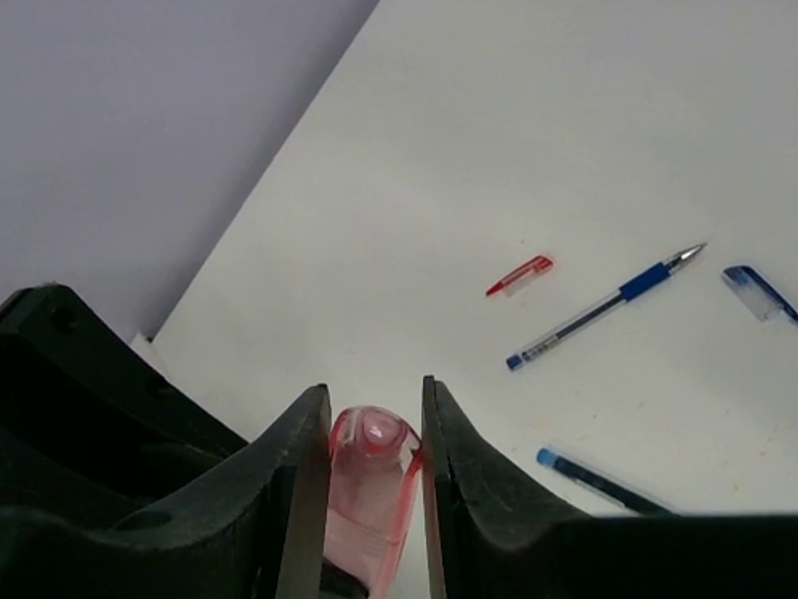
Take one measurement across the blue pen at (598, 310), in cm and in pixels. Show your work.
True size ≈ 13.7 cm
Endpoints: (508, 367), (705, 244)
Size in pixels = √((705 − 508)² + (367 − 244)²) = 232 px
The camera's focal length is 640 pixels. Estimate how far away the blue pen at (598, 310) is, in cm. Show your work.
Distance = focal length × true size ÷ size in pixels = 640 × 13.7 ÷ 232 = 37.8 cm
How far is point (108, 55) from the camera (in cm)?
56.2
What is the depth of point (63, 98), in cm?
55.8
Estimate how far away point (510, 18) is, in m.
0.524
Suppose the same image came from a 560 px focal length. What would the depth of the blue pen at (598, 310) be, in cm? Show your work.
Distance = focal length × true size ÷ size in pixels = 560 × 13.7 ÷ 232 = 33.1 cm
